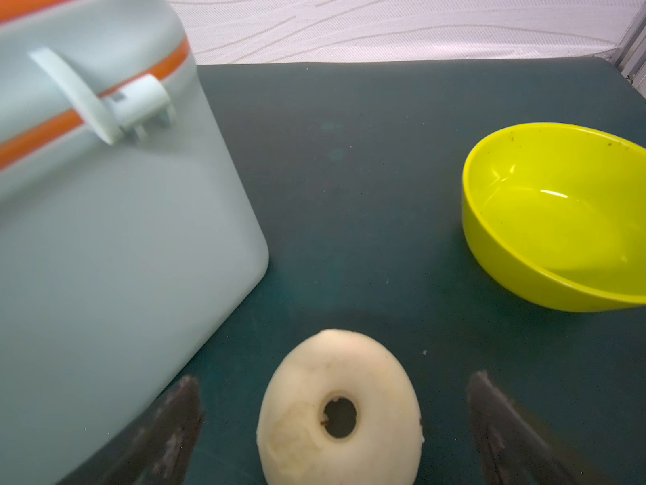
(1) Which is further off, point 512,254 or point 158,186?
Solution: Point 512,254.
(2) Is it point 464,389 or point 447,22 that's closer to the camera?
Solution: Point 464,389.
(3) How far away does point 129,393 sit from the point where this was shot?
Solution: 138 mm.
(4) how far away is point 481,117 from the camera in this shot
Solution: 286 mm.
(5) Camera-to-point 479,40 range?
Solution: 338 mm.
(6) Straight-line distance, point 129,393 to point 479,40?
Solution: 472 mm.
(7) How much is the distance from point 464,389 to point 512,254?
Solution: 73 mm.
